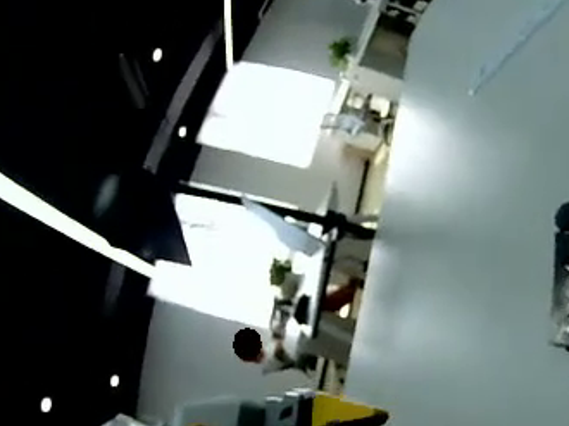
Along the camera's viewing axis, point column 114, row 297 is 3.77 metres out.
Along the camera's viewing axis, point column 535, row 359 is 0.23 metres out.
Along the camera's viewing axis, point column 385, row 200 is 0.89 metres out.
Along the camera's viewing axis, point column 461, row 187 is 0.48 metres out.
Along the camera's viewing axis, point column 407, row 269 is 0.61 metres out.
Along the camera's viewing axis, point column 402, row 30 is 3.39 metres out.
